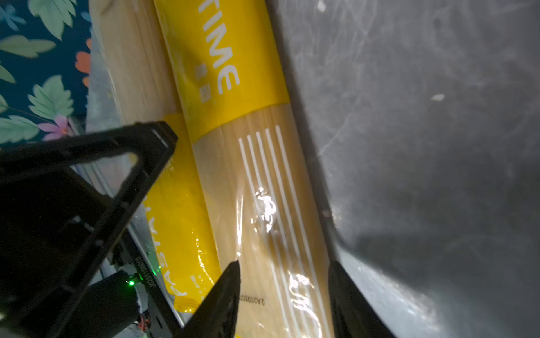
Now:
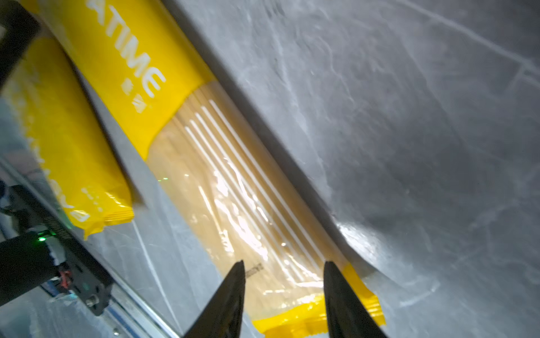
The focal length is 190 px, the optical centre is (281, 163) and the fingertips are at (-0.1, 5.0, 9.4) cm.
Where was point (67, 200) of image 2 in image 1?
[171, 277]
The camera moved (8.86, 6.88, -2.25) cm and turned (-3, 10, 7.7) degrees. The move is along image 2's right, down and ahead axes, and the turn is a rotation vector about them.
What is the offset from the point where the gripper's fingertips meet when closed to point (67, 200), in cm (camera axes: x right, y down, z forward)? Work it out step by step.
Match in image 1: (171, 277)
Lens distortion: small
Without the rotation = (171, 277) rotated by (3, -10, -7.7) degrees = (144, 293)
Shift in y = 293 − 200 = 93 px
Pixels from centre = 293 − 163 = 130 px
Depth = (focal length × move down − pixels from centre × move ahead) ÷ shift = (190 × 6.88 − 130 × (-2.25)) ÷ 93 = (1307.2 − (-292.5)) ÷ 93 = 1599.7 ÷ 93 = 17.2 cm
Right of the camera ≈ -19.6 cm
Down from the camera ≈ 3.2 cm
Offset = (right, down, depth) − fingertips = (-19.6, 3.2, 17.2) − (-0.1, 5.0, 9.4) = (-19.5, -1.8, 7.8) cm
Between the fingers? no
